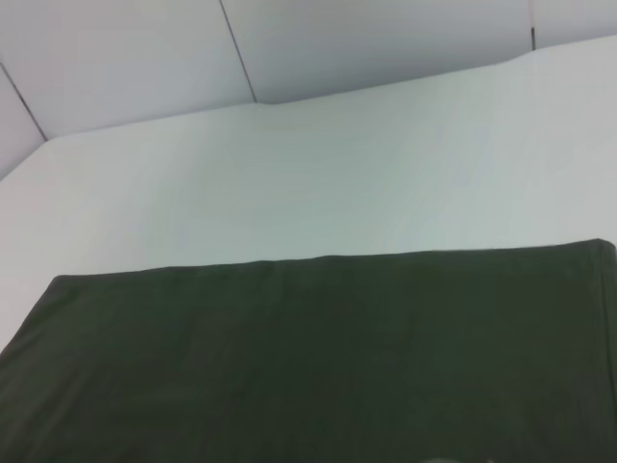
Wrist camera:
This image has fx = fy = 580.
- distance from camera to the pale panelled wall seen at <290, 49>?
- ~31.6 inches
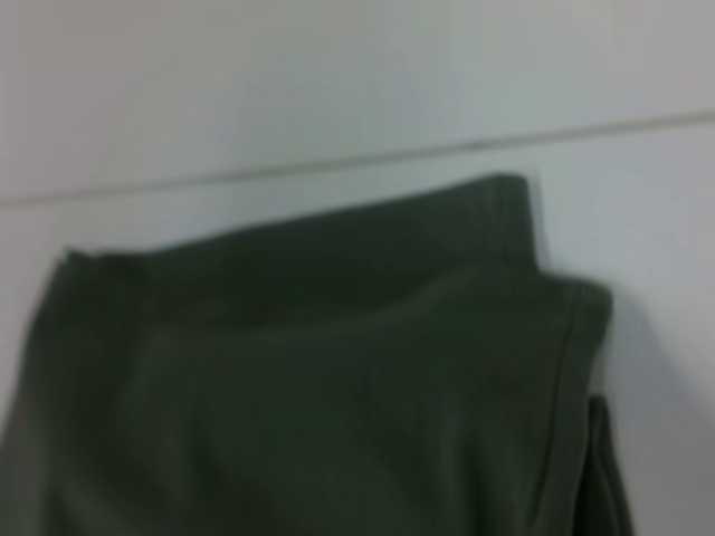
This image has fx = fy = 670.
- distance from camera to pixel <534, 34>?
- ~13.1 inches
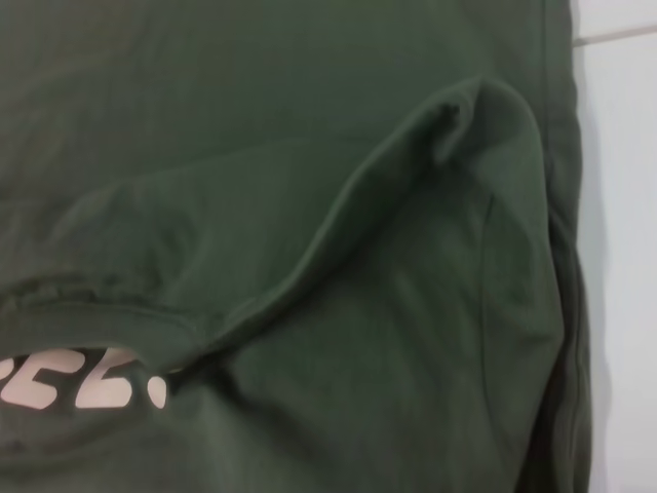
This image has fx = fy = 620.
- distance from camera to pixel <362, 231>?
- ~10.7 inches
